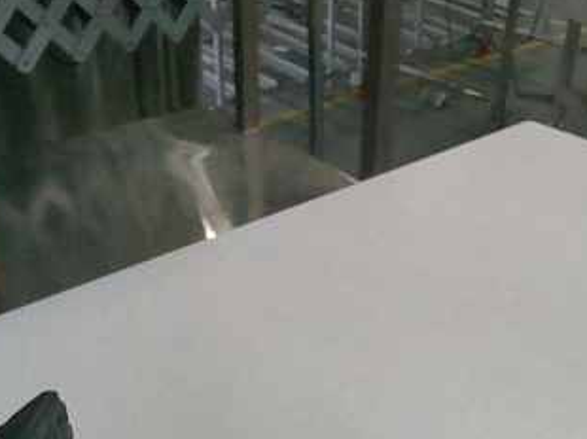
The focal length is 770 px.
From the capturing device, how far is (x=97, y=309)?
57.8cm

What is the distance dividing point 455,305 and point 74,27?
4.100 feet

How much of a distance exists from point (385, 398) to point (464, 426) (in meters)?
0.055

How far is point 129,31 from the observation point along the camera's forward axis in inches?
64.31

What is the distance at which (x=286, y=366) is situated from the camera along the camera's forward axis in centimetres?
52.3

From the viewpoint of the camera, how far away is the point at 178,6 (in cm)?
173.6

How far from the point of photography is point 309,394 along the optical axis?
498mm

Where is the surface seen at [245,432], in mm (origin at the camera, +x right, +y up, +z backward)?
(-30, -132, -468)

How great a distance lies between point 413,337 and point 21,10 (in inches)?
47.24

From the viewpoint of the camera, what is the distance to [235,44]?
1529mm

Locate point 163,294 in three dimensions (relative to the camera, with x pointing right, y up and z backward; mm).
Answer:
(-102, -59, -600)

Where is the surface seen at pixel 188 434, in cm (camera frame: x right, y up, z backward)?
(-6.5, -13.2, -46.7)

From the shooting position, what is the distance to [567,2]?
1.931m

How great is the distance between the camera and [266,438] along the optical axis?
46.2cm

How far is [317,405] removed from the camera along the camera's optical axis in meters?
0.488
